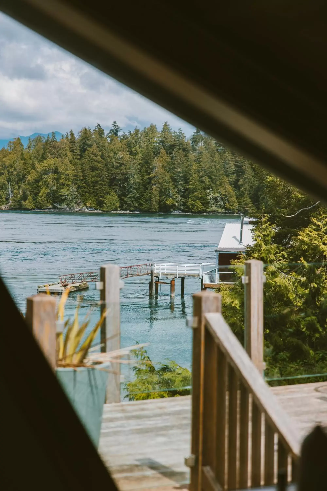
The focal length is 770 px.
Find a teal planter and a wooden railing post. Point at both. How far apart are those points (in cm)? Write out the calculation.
Teal planter: at (86, 396), depth ≈ 488.0 cm
Wooden railing post: at (111, 325), depth ≈ 494.9 cm
Difference across the image ≈ 47.2 cm
Depth difference = 494.9 - 488.0 = 6.9 cm
Straight-line distance = sqrt(difference across the image^2 + depth difference^2) = sqrt(47.2^2 + 6.9^2) = 47.7 cm
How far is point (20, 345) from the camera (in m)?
3.60
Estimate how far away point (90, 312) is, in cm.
495.9
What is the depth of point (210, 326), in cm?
466.4
